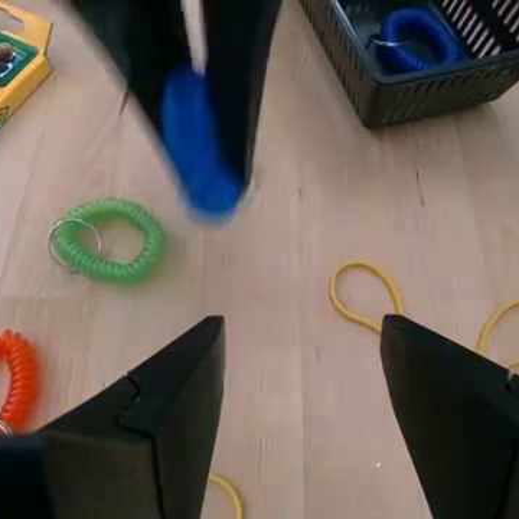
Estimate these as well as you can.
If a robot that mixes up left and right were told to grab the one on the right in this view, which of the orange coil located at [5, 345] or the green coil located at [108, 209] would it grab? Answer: the orange coil
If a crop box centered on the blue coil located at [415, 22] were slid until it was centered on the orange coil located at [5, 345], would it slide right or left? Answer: left
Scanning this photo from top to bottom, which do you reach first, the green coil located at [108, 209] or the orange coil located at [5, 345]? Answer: the green coil
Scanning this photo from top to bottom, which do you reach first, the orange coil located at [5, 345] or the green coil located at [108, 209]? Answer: the green coil
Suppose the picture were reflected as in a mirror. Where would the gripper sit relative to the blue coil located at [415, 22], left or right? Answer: right
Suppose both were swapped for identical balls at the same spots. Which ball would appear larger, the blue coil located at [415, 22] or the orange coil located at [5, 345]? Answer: the orange coil
